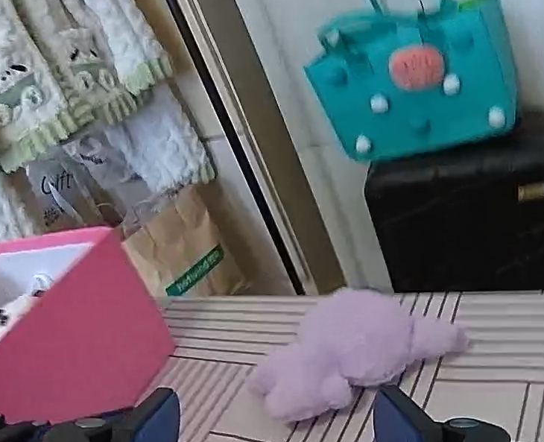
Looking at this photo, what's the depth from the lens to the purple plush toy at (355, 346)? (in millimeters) 302 millimeters.
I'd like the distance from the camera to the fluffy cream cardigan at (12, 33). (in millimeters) 1011 millimeters.
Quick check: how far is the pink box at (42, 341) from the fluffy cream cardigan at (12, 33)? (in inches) 36.3 inches.
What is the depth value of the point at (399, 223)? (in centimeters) 91.2 centimeters.
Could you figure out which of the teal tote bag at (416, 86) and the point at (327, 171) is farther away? The point at (327, 171).
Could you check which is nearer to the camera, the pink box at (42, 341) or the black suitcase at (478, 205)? The pink box.
